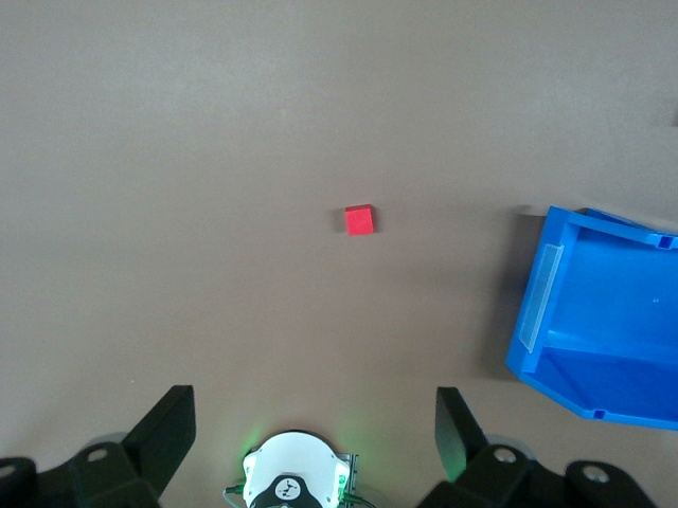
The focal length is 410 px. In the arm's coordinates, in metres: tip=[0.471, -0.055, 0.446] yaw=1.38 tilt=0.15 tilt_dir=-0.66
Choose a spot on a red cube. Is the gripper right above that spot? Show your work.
Red cube: at (358, 216)
Spot straight below the gripper: (354, 236)
Gap right in the image ≈ 0.006 m
Gap up in the image ≈ 0.029 m
Image right, in the arm's axes = (cos(yaw), sin(yaw)) = (cos(1.38), sin(1.38)) = (0.190, 0.982)
Image up, in the arm's axes = (-sin(yaw), cos(yaw)) = (-0.982, 0.190)
Move = gap right * image right + gap up * image up = 0.006 * (0.190, 0.982) + 0.029 * (-0.982, 0.190) = (-0.027, 0.011) m
New position = tip + move = (0.471, -0.055) + (-0.027, 0.011) = (0.444, -0.044) m
Length of the move = sqrt((-0.027)^2 + 0.011^2) = 0.029 m
Lined up (within 0.02 m)? 0.029 >= 0.02, so no
